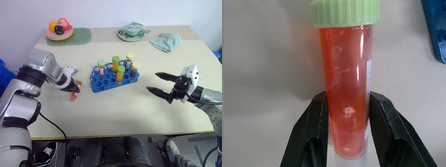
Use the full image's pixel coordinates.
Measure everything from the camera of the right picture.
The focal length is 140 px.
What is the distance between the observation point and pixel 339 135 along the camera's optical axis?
0.101 metres

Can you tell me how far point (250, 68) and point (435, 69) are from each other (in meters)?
0.143

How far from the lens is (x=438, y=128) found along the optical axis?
0.148 metres

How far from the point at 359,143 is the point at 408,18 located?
0.317 feet

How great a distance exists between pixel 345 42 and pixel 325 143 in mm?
57

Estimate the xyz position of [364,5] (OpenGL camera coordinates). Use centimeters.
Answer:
(1.4, 3.8, -6.5)

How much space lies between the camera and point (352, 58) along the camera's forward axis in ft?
0.248

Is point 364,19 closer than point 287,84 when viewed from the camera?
Yes

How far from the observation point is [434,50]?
0.107 metres

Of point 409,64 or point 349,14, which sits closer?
point 349,14

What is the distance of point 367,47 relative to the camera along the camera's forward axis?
0.258ft

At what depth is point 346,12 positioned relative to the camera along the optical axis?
6.4 cm

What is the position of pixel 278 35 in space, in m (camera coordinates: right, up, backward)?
(-0.034, 0.030, -0.082)

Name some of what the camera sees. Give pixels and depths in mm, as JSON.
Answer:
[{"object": "red test tube", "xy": [346, 76], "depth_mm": 80}]

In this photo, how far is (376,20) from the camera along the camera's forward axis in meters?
0.079

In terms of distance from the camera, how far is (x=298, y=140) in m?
0.061

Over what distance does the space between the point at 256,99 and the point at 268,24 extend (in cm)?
5.3
